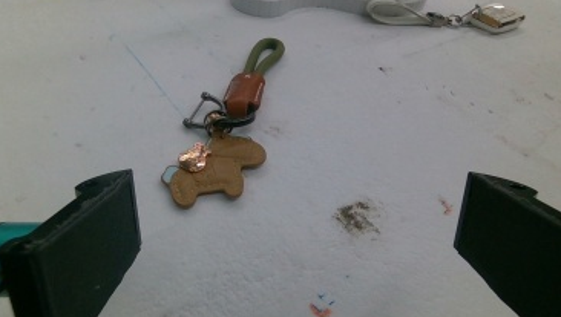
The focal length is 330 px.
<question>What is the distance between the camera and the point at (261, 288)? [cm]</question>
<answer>14.4</answer>
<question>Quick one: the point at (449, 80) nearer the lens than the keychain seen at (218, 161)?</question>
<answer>no</answer>
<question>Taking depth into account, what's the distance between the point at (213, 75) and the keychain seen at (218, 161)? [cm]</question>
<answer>8.9</answer>
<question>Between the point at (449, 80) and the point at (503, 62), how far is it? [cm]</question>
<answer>8.5</answer>
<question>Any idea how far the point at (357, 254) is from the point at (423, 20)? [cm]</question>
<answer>29.1</answer>
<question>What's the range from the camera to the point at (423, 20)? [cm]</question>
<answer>35.4</answer>
